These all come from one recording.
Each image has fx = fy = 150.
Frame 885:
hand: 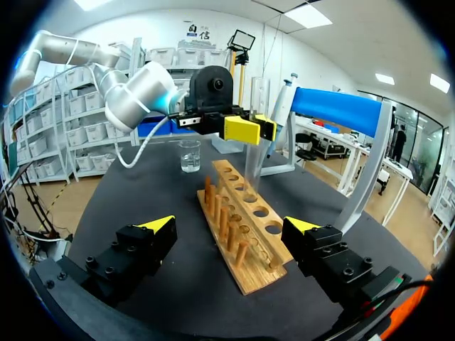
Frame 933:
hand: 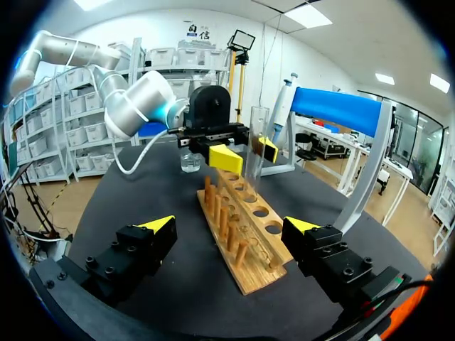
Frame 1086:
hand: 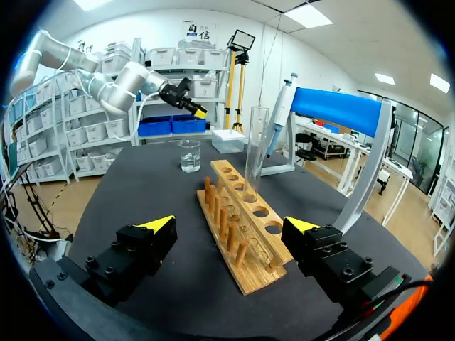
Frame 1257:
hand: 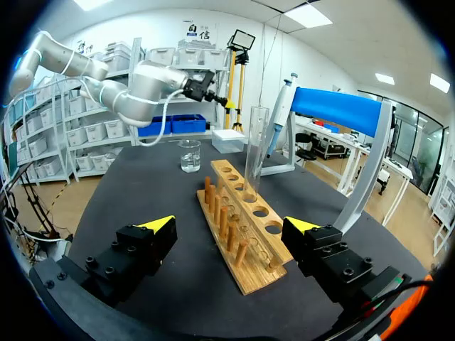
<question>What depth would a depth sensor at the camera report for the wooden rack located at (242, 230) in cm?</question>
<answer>24</answer>
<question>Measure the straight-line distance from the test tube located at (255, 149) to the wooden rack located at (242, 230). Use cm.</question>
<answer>14</answer>
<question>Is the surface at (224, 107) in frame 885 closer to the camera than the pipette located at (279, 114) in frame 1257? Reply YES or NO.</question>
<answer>YES</answer>
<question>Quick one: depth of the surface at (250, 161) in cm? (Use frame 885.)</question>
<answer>19</answer>
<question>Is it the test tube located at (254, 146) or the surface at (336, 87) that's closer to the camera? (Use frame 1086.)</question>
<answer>test tube located at (254, 146)</answer>
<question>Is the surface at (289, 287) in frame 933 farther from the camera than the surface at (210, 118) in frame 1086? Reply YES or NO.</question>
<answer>NO</answer>
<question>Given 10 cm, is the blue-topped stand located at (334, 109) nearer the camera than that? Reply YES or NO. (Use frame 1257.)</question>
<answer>NO</answer>
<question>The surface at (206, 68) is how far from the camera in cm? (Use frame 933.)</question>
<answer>150</answer>
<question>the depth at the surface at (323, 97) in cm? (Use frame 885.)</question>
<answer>25</answer>
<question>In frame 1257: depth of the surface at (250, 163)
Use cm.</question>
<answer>19</answer>
